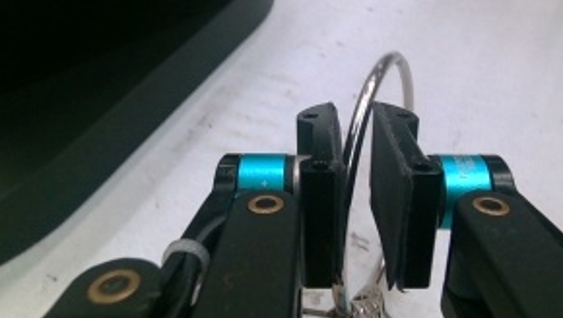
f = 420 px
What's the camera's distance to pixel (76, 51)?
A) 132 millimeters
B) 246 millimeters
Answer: B
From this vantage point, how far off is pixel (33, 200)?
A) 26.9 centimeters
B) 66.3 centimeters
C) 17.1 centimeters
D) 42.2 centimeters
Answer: C
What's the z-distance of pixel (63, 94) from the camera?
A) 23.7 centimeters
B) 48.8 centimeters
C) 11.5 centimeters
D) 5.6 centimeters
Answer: A
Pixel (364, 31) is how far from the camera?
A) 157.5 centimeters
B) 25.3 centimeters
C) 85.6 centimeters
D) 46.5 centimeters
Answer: B
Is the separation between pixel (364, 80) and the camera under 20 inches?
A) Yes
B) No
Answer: A
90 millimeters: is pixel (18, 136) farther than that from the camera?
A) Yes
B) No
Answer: A
